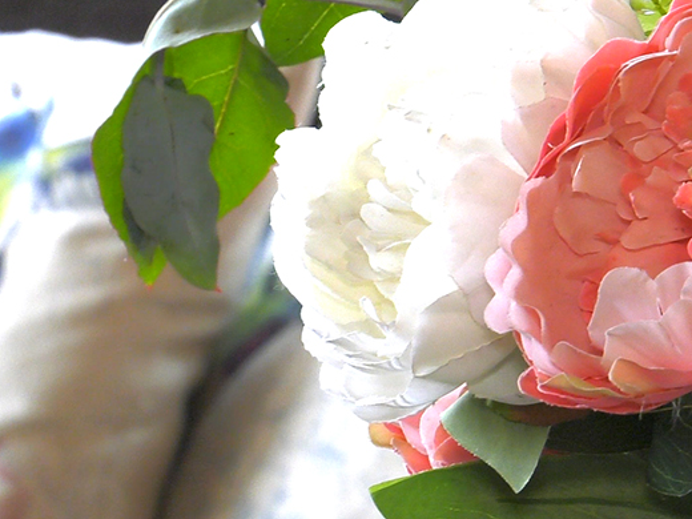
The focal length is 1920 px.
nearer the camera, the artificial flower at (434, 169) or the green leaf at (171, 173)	artificial flower
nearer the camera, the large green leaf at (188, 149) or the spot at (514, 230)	spot at (514, 230)
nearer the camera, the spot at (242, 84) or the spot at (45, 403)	spot at (242, 84)
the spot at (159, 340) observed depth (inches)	30.8
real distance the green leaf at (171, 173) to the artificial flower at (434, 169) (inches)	6.3
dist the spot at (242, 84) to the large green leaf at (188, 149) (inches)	1.3
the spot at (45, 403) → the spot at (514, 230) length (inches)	16.8
